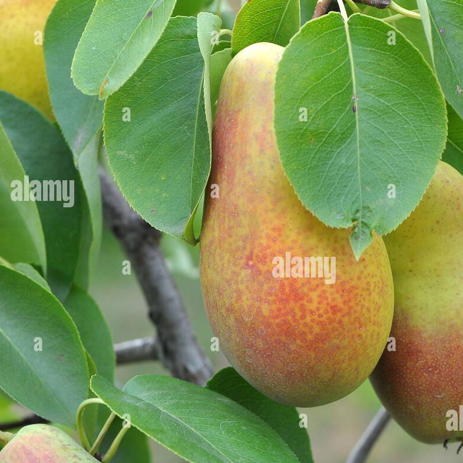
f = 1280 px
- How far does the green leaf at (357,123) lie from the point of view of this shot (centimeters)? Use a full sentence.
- The range from the camera to the green leaf at (357,123) is 40 cm.
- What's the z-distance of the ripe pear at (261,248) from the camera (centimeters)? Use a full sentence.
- The ripe pear at (261,248) has a depth from the camera of 40 cm.
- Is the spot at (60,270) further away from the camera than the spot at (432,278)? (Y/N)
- Y
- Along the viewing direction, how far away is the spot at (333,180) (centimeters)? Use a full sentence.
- Looking through the camera, the spot at (333,180) is about 40 cm away.
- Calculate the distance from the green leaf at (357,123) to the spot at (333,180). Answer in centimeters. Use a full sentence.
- The estimated distance from the spot at (333,180) to the green leaf at (357,123) is 2 cm.
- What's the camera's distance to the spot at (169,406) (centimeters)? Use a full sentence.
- By my estimate, the spot at (169,406) is 42 cm from the camera.
